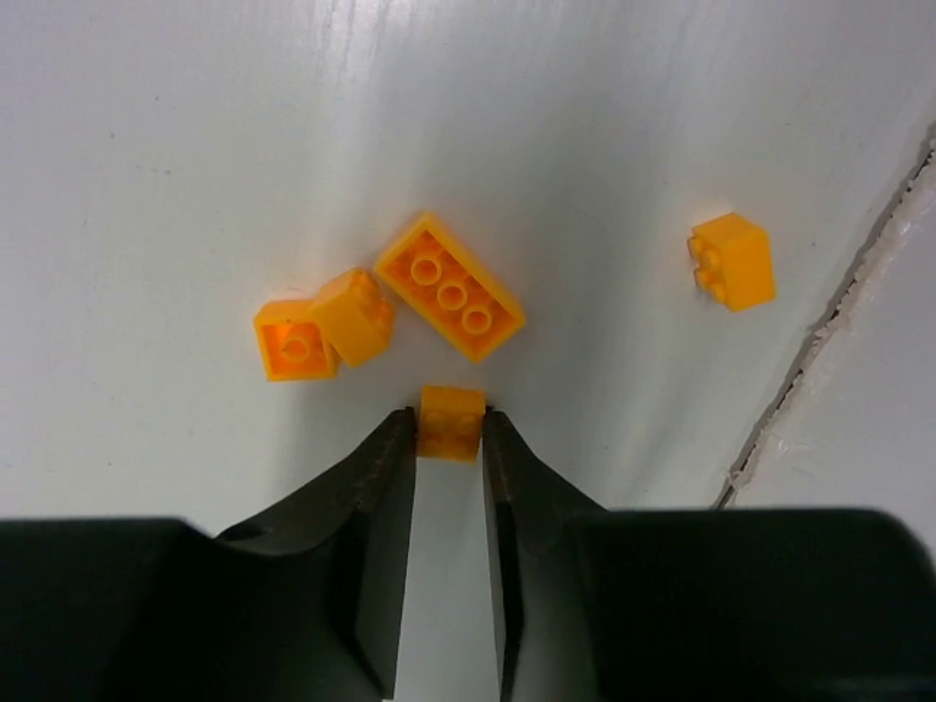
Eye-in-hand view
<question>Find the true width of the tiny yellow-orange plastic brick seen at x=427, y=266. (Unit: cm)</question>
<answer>1.7 cm</answer>
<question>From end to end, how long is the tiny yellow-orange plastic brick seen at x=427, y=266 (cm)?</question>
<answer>3.2 cm</answer>
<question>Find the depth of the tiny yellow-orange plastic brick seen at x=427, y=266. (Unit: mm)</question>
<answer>123 mm</answer>
